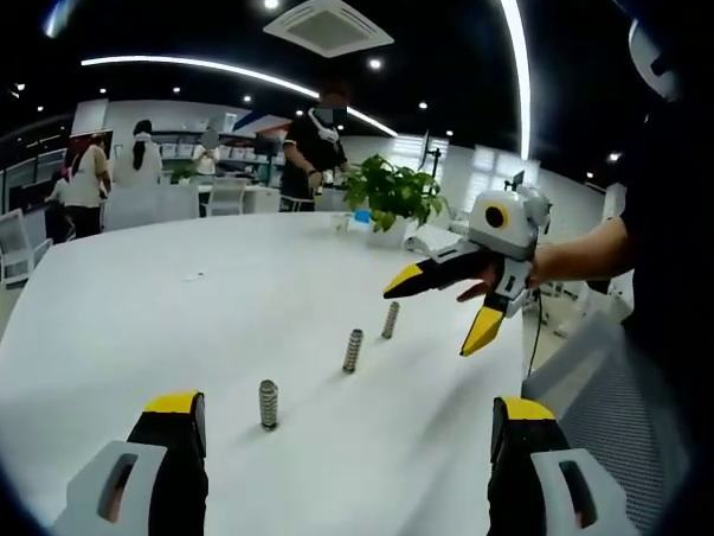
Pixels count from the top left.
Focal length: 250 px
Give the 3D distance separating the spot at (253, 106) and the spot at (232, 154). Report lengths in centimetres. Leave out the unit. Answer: 122.2
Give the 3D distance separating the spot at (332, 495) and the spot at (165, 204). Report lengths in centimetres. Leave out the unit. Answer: 121.1
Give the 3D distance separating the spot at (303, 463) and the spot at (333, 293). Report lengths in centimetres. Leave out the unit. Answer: 34.0
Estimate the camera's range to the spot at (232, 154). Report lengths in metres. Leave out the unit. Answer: 4.145
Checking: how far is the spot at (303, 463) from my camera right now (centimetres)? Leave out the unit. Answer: 15.7
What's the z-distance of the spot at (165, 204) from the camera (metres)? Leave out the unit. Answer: 0.863
